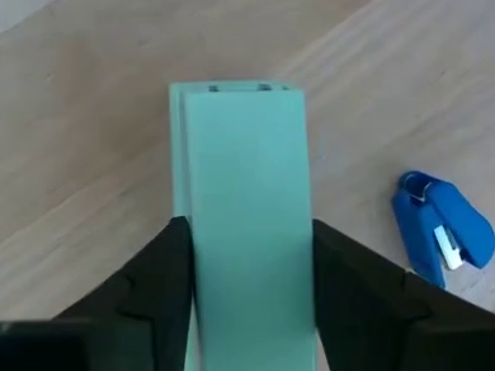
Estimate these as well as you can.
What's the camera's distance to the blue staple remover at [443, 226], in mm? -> roughly 136 millimetres
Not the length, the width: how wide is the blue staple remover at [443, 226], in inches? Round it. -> roughly 1 inch
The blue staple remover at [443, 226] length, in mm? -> roughly 35 millimetres
